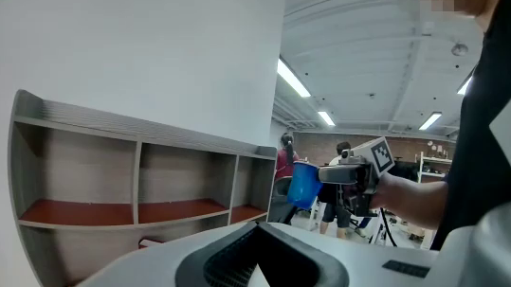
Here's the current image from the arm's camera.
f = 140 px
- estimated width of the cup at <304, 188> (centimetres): 5.1
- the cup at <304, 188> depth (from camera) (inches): 9.2
